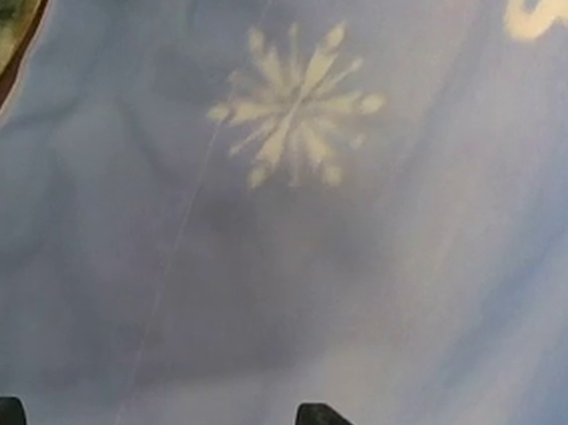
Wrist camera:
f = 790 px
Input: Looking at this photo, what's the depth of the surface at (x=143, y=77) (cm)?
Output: 15.5
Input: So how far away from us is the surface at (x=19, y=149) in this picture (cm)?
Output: 15.0
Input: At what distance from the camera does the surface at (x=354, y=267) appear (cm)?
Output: 17.7
